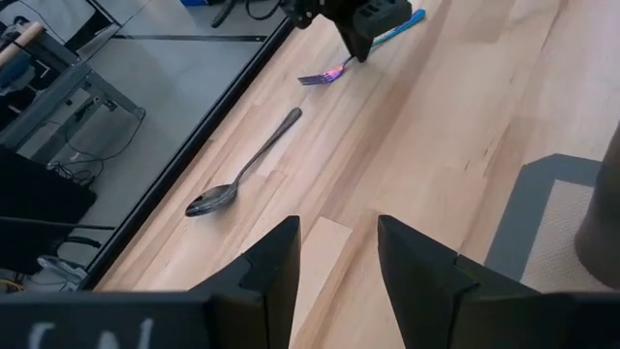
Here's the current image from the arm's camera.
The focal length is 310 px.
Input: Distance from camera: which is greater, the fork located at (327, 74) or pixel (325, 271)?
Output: fork located at (327, 74)
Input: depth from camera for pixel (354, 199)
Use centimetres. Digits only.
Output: 33.7
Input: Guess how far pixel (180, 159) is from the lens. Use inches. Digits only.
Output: 18.7
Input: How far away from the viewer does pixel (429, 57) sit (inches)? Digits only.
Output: 16.0
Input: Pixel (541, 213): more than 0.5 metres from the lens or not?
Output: nope
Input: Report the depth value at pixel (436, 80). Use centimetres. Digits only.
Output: 38.0
